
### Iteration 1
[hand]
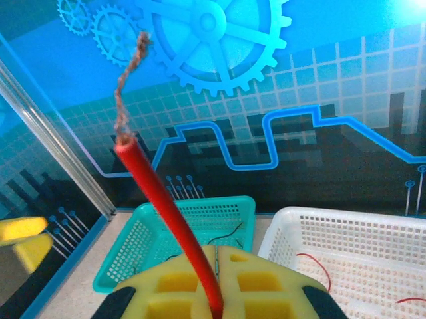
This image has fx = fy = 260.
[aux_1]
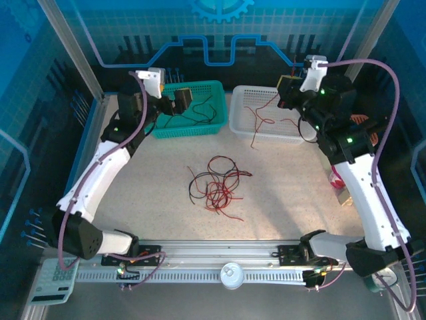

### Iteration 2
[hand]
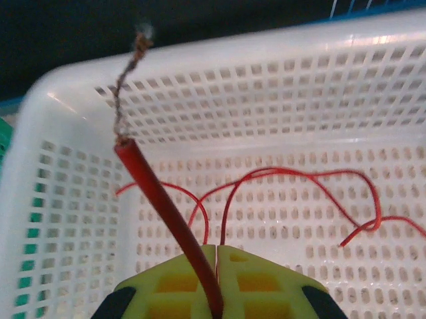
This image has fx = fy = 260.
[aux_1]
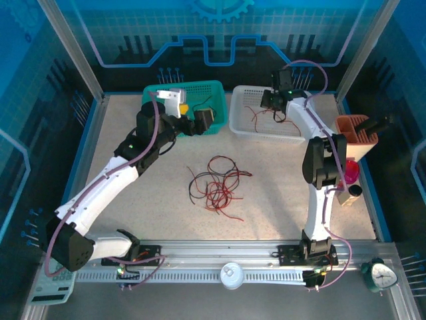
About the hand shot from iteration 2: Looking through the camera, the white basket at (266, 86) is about 18.3 centimeters away.
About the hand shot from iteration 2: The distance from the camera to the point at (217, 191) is 23.9 centimeters.
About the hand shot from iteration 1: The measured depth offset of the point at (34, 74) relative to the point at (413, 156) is 18.9 centimeters.
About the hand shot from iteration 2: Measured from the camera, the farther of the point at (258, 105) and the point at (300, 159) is the point at (300, 159).
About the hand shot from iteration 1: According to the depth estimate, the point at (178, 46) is 51.2 centimeters from the camera.
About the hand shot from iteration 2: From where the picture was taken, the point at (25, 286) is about 16.7 centimeters away.
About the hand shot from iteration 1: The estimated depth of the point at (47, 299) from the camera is 73.6 centimeters.
